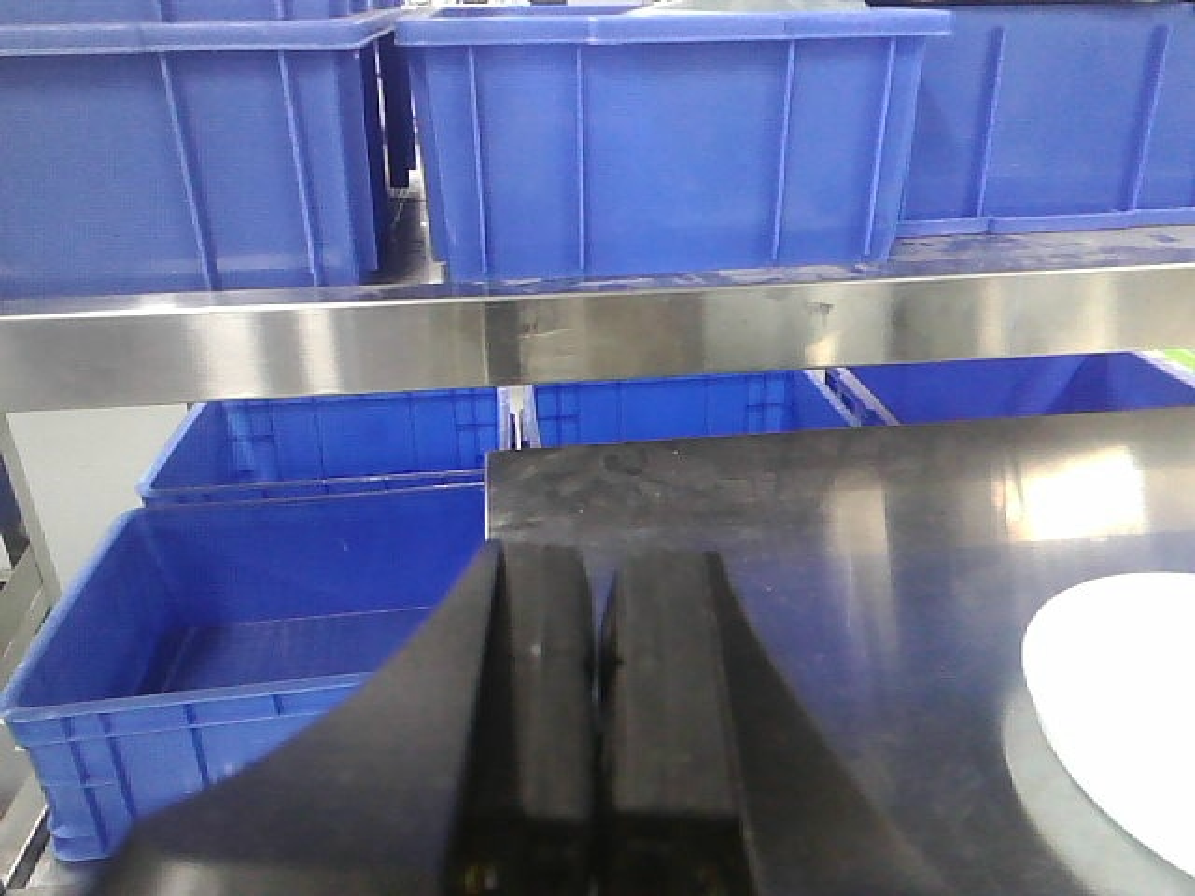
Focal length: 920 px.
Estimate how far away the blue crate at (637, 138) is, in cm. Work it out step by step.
Physical span ≈ 32.9 cm
Edges: (420, 145), (909, 131)
Apparent span = sqrt((909 - 420)^2 + (145 - 131)^2) = 489 px
Distance = focal length * physical span / apparent span = 920 * 32.9 / 489 = 61.9 cm
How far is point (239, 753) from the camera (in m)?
0.796
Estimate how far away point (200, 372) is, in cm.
55.7
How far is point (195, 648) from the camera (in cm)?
109.9
